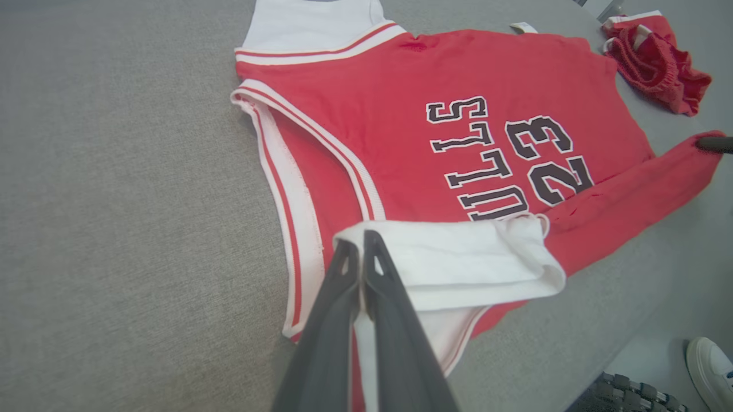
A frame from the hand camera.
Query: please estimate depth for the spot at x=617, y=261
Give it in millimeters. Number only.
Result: 248
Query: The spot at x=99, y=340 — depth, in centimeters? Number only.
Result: 13.7
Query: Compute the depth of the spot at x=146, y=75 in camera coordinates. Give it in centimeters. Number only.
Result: 21.1
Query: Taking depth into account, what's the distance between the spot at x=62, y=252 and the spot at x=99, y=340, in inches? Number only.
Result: 2.1
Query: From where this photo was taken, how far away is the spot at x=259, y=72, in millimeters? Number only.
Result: 218
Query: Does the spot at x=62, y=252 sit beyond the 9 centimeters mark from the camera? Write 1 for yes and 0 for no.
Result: 1
